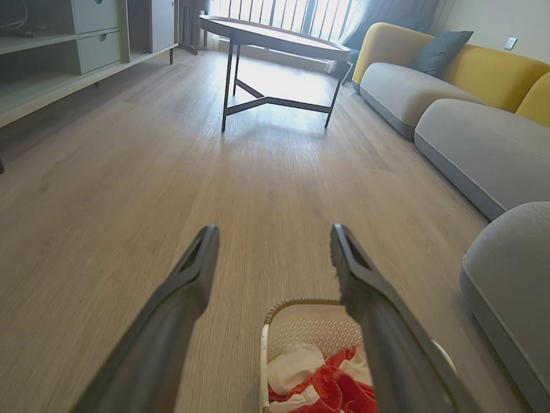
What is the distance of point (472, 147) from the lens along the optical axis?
1.232 meters

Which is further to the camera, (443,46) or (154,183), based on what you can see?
(443,46)

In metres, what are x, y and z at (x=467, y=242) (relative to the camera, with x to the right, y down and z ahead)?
(0.712, 0.136, 1.016)

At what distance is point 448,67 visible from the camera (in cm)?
223.2

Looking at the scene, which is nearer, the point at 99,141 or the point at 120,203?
the point at 120,203

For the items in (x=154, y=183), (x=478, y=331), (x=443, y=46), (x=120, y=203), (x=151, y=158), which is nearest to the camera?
(x=478, y=331)

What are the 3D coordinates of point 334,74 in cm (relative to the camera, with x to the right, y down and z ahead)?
(71.6, -160.9, 333.8)

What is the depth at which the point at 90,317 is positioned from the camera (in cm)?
57.7

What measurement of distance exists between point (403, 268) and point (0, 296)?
0.995 metres

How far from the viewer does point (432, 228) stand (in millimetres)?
1057

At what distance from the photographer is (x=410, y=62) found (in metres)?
2.591

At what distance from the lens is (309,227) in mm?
927

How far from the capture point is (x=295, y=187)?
1.113 metres

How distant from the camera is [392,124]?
1.988 metres

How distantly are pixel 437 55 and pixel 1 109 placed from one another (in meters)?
2.805

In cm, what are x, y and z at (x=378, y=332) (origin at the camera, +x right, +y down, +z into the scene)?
(2.4, 2.9, 6.5)

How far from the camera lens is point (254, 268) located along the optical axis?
2.464ft

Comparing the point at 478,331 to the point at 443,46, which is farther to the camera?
the point at 443,46

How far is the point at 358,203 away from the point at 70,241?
940mm

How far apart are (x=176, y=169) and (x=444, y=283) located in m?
0.988

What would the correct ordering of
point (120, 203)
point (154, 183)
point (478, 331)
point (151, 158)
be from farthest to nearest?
point (151, 158) > point (154, 183) > point (120, 203) > point (478, 331)

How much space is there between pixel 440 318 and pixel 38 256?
1006mm

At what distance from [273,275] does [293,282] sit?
0.179 ft
